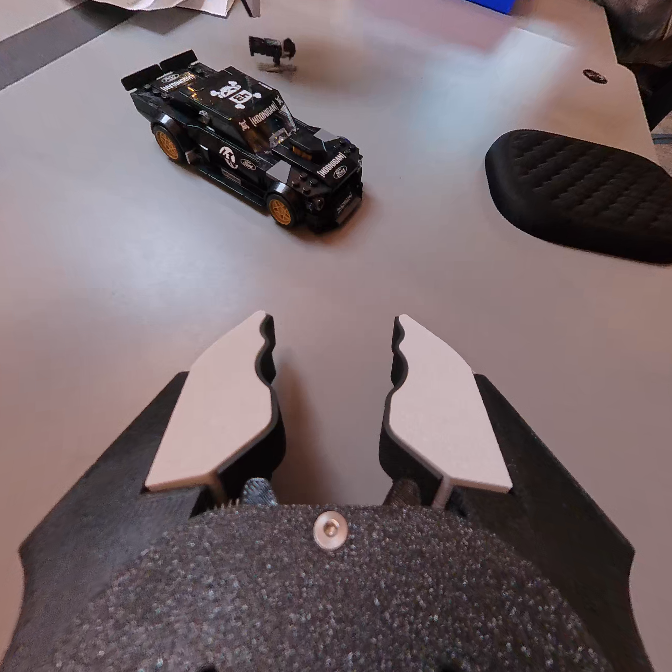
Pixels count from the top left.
Query: Along the viewing direction, how far away is the spot at pixel x=552, y=75?
Result: The spot at pixel x=552, y=75 appears at a camera distance of 368 mm.
Query: Tell me the distance between the spot at pixel x=552, y=75 and the spot at pixel x=166, y=127.
Result: The actual distance between the spot at pixel x=552, y=75 and the spot at pixel x=166, y=127 is close to 479 mm.
Query: Find the real distance, not the image one, between the spot at pixel x=376, y=289 and the spot at pixel x=538, y=269.
Result: The spot at pixel x=376, y=289 and the spot at pixel x=538, y=269 sit about 133 mm from each other.
Query: Camera-wise, the spot at pixel x=376, y=289 or the spot at pixel x=360, y=469, which is closer?
Result: Weighing the spot at pixel x=376, y=289 against the spot at pixel x=360, y=469 for camera distance, the nearer is the spot at pixel x=360, y=469.
Query: Of the spot at pixel x=339, y=492 and the spot at pixel x=538, y=269, which is a longer way from the camera?
Result: Of the spot at pixel x=339, y=492 and the spot at pixel x=538, y=269, the more remote from the camera is the spot at pixel x=538, y=269.
Query: Depth to the spot at pixel x=166, y=127, please.
Result: The spot at pixel x=166, y=127 has a depth from the camera of 184 mm.
